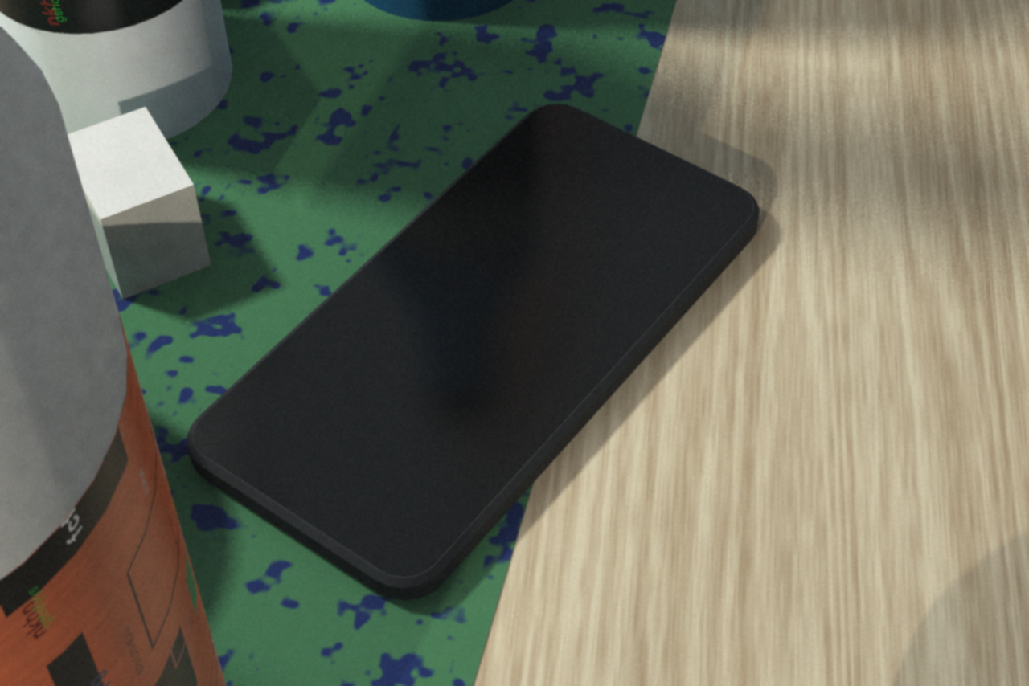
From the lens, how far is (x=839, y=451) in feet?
1.277

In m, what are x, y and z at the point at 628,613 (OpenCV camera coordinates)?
(0.024, 0.058, 0.362)

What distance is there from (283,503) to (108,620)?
0.155m

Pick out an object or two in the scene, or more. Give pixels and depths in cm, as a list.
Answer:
- phone (472, 348): 39.9 cm

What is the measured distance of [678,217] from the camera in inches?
16.78

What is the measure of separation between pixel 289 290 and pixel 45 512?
232mm

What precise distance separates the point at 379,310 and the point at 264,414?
0.040 m

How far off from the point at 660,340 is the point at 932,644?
9.8cm

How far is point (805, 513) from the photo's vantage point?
0.378 metres

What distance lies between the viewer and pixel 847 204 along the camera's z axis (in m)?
0.441

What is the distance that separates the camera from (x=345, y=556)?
36.3cm

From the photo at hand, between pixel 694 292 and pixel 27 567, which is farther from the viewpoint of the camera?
pixel 694 292

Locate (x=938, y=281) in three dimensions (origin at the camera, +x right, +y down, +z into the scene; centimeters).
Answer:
(10.6, -1.5, 42.3)

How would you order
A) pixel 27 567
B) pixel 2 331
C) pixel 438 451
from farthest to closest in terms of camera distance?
pixel 438 451, pixel 27 567, pixel 2 331

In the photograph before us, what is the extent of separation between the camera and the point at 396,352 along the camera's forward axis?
0.398 metres

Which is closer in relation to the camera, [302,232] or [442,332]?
[442,332]

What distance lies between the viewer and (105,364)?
0.657 ft

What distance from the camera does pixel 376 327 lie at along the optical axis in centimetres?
40.3
